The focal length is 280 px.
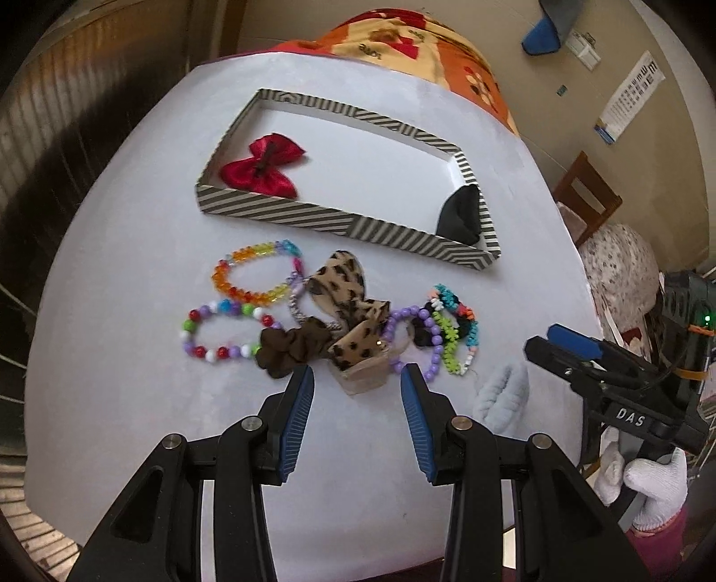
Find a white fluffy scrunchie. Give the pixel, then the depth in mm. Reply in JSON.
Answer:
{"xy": [500, 394], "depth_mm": 216}

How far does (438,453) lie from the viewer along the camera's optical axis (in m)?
0.067

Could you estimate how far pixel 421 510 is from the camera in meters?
0.182

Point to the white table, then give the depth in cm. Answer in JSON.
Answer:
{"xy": [134, 223], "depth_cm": 19.1}

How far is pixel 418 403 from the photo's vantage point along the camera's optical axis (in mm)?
90

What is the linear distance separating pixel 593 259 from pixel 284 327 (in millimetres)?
1581

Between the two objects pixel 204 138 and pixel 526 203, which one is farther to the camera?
pixel 526 203

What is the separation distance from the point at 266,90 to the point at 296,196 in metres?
0.203

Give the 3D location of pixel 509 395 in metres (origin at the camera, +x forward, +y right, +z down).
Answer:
(0.211, 0.136, 0.085)

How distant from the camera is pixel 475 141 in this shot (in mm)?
456

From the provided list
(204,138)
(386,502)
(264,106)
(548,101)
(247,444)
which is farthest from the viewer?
(548,101)

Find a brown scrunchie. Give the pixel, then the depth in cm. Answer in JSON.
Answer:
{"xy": [291, 349], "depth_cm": 17.6}

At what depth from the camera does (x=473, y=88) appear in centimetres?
47.0

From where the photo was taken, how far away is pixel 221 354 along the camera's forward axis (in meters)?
0.180

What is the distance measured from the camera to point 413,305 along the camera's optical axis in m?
0.248

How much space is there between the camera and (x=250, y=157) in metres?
0.266

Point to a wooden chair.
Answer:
[586,197]

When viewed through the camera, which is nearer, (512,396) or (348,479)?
(348,479)

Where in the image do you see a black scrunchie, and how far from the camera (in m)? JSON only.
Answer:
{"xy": [461, 212], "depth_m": 0.291}

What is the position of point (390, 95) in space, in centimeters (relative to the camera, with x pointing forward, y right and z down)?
(39.1, 5.8, -36.7)

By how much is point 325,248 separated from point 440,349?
141 millimetres

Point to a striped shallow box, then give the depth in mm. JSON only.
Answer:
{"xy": [286, 210], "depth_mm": 226}

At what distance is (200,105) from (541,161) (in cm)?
116.2
